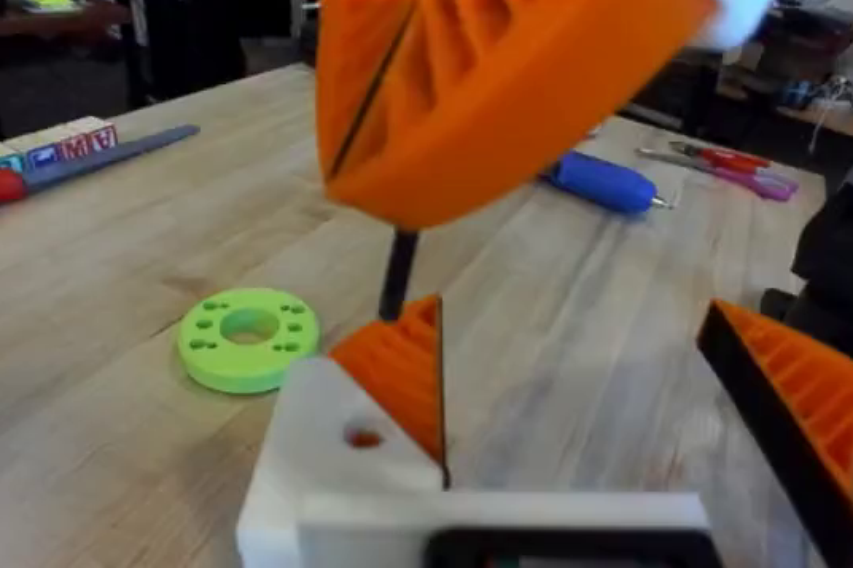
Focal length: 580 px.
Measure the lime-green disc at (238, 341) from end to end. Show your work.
True size ≈ 8.6 cm
Edges: (179, 346), (318, 335)
Apparent size = sqrt((318 - 179)^2 + (346 - 335)^2) = 139 px
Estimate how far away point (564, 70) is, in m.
0.07
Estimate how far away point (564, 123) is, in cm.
7.3
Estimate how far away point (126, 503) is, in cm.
29.5
